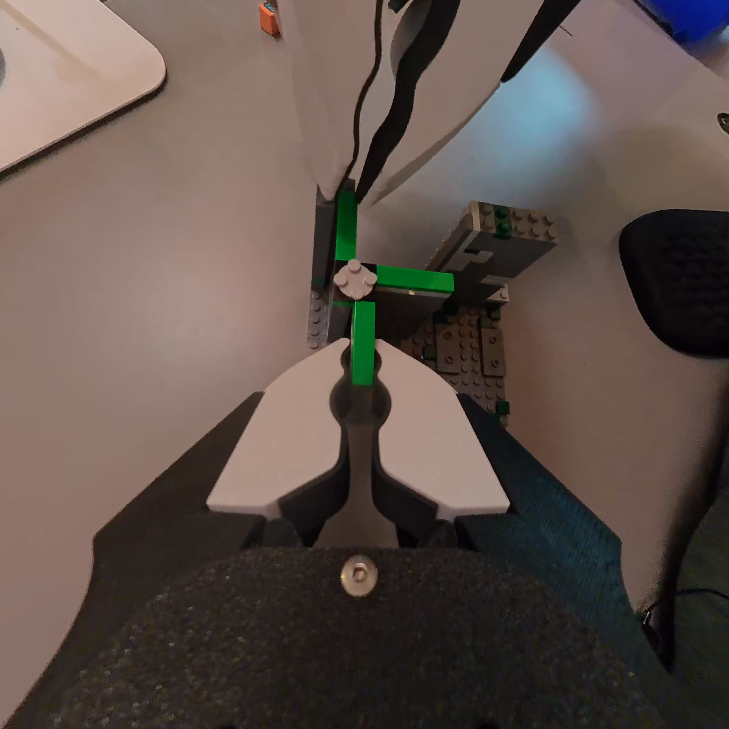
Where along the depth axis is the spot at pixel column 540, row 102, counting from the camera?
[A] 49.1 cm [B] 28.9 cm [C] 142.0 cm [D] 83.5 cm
[B]
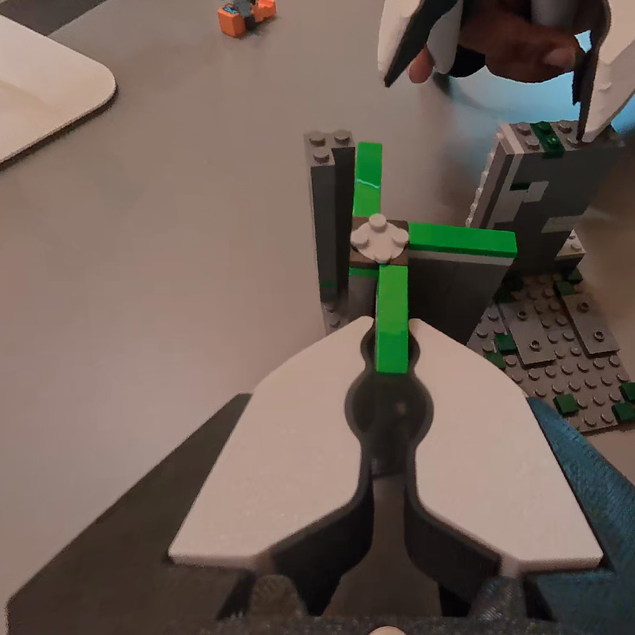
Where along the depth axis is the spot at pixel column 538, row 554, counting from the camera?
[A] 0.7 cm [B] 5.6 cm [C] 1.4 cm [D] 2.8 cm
[B]
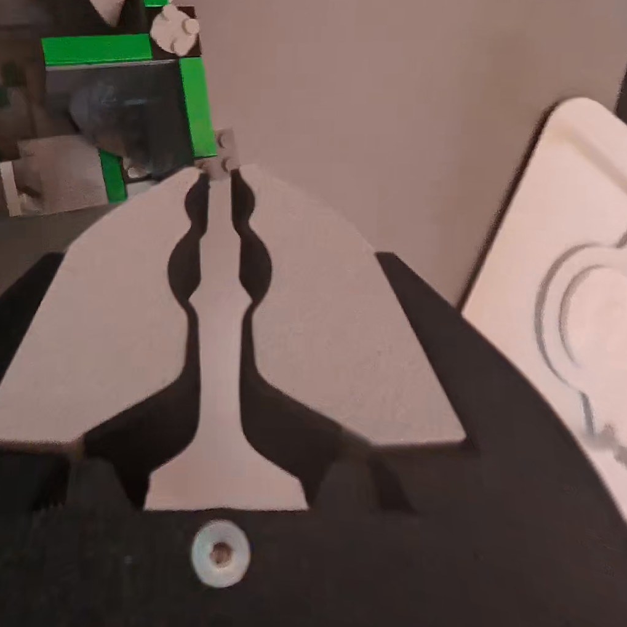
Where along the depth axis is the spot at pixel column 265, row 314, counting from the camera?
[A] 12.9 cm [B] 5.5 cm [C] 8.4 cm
[C]
